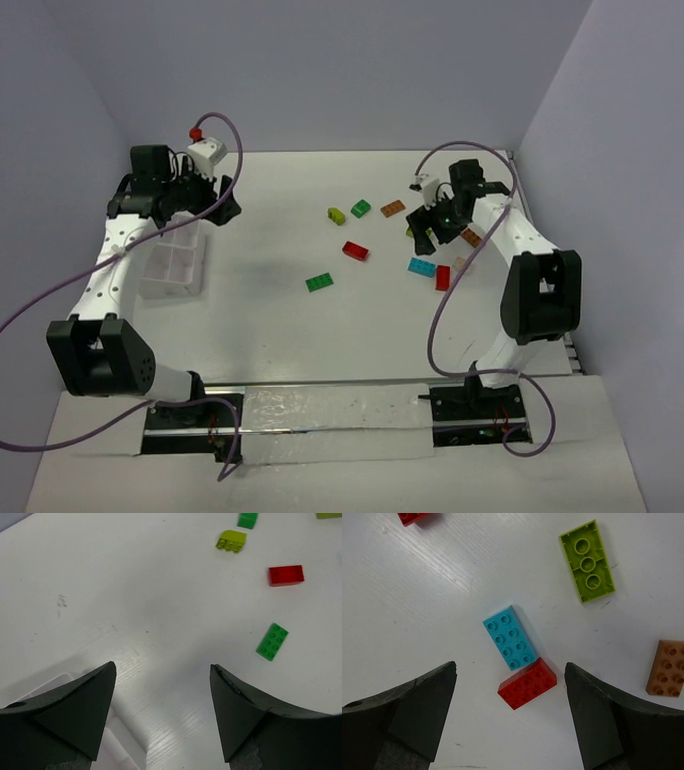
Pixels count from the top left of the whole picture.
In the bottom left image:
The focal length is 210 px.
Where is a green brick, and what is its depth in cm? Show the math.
Pixel: (272, 641)
Edge pixels: (263, 656), (281, 627)
Size in the image = √((281 − 263)² + (656 − 627)²) = 34 px
Physical size ≈ 6.4 cm
Depth = focal length × physical size / size in the image = 210 × 6.4 / 34 = 39.5 cm
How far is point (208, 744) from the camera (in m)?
0.361
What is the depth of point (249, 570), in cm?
39.7
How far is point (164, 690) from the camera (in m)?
0.367
